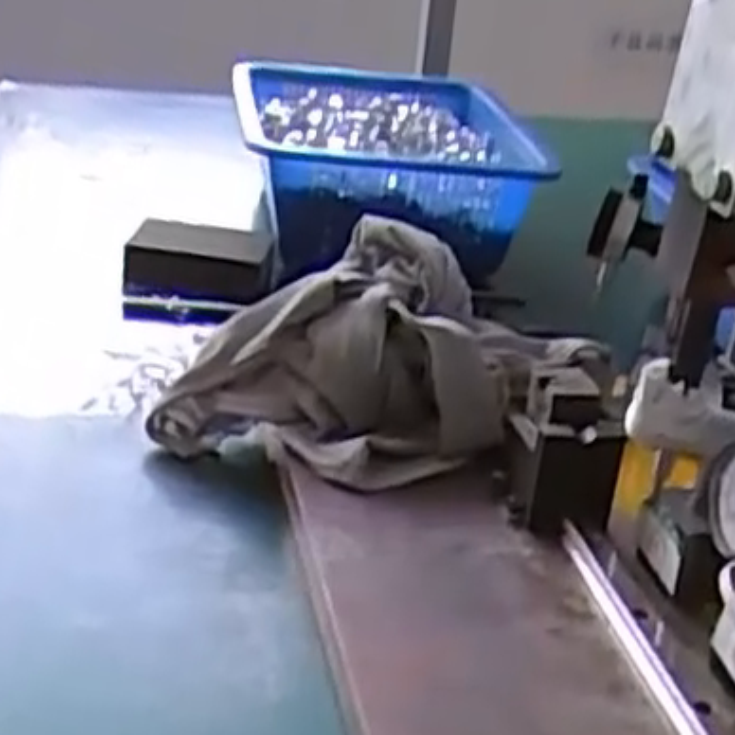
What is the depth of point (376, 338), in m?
0.652
